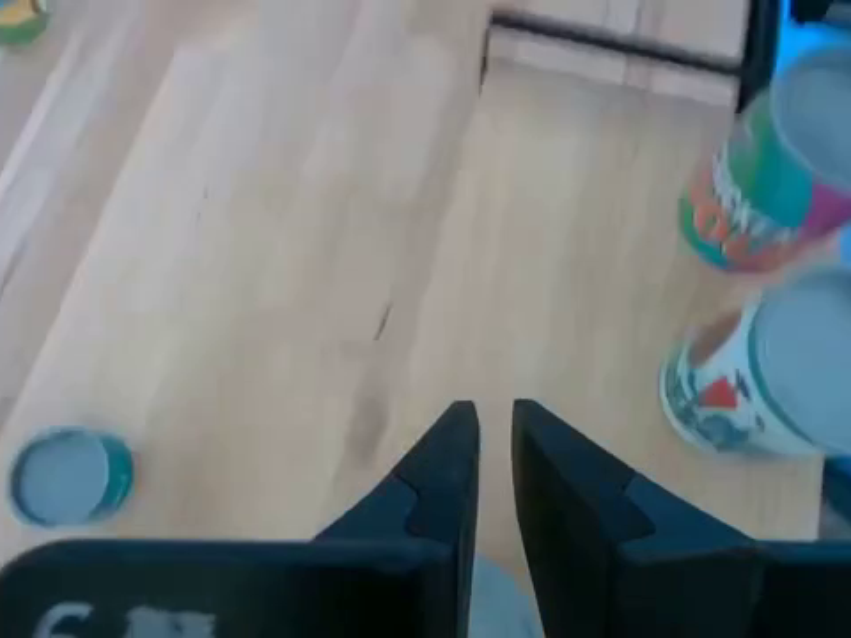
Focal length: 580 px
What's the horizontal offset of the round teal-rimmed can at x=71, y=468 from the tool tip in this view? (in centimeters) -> 24.7 centimeters left
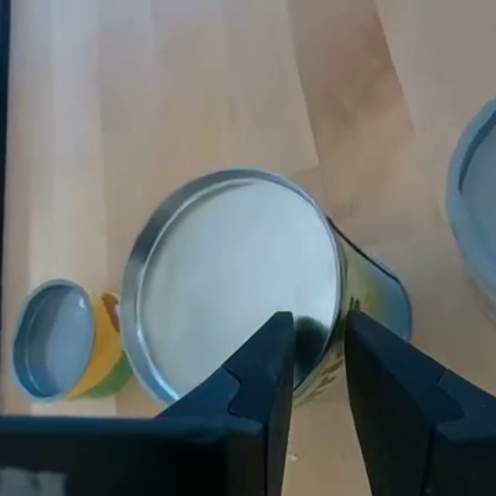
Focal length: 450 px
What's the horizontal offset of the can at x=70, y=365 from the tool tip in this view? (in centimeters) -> 11.6 centimeters left
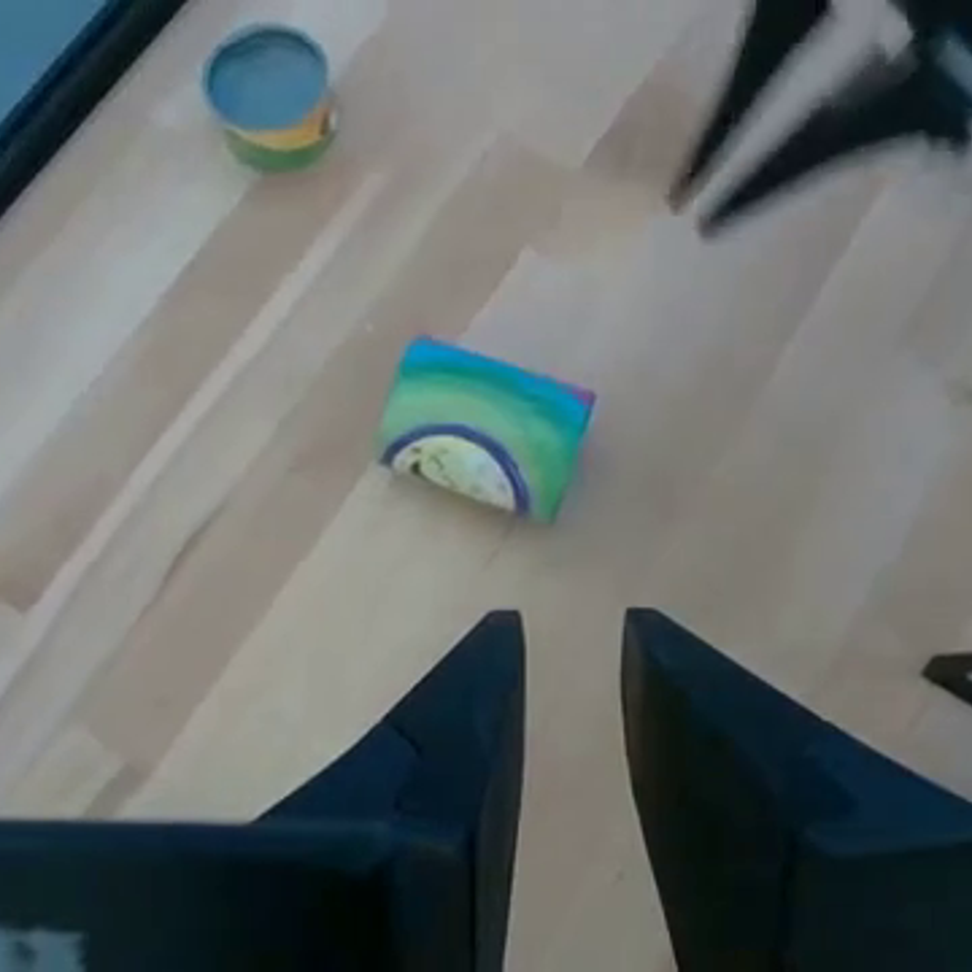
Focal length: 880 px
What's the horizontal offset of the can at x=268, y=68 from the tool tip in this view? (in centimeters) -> 12.2 centimeters left
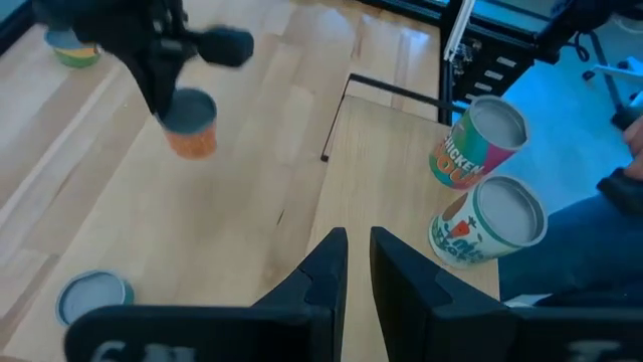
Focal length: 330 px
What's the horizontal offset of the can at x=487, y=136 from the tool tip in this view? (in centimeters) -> 14.5 centimeters right
